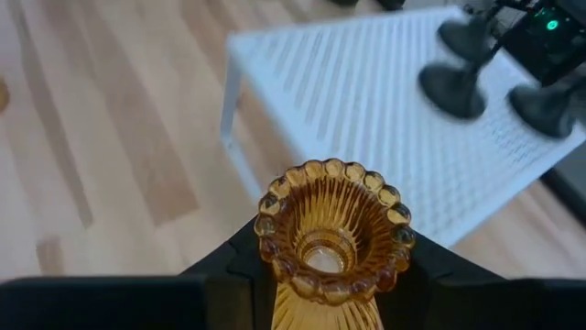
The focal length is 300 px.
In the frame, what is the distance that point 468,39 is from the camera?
31.3 cm

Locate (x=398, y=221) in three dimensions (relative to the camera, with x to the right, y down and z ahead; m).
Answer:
(0.026, 0.013, 0.074)

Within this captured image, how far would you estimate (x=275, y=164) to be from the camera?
0.349 m

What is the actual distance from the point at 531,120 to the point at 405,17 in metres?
0.164

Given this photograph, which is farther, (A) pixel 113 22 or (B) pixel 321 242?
(A) pixel 113 22

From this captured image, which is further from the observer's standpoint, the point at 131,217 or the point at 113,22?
the point at 113,22

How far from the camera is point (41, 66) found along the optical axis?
330mm

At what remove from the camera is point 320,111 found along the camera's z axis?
22.0 centimetres

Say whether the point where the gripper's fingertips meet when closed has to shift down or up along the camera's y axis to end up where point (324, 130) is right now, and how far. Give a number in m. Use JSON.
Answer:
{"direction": "up", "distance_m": 0.045}

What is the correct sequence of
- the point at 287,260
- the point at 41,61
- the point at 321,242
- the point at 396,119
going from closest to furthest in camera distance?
the point at 287,260, the point at 321,242, the point at 396,119, the point at 41,61

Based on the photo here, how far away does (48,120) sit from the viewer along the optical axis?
0.987 ft

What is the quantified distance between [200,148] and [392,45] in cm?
22.7

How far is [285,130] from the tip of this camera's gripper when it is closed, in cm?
10.5

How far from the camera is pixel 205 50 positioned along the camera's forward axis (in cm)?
41.0

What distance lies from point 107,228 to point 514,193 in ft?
1.136

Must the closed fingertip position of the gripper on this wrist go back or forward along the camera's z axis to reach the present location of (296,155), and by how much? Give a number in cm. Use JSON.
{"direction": "forward", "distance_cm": 9.2}

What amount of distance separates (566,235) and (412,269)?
20.39 inches

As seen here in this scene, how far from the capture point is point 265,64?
22.8cm

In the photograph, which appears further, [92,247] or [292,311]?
[92,247]

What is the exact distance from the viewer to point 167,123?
0.337 meters

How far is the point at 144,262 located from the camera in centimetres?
26.2

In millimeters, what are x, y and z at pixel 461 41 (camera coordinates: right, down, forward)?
(177, -133, 313)

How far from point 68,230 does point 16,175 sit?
7.3cm

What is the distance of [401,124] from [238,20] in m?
0.341

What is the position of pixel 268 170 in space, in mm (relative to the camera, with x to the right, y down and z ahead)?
(-30, 4, 343)

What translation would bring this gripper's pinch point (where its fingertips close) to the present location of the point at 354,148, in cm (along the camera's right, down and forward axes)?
(3.2, -3.2, 10.3)

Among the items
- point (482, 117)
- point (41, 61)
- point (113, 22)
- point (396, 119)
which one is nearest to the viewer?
point (396, 119)
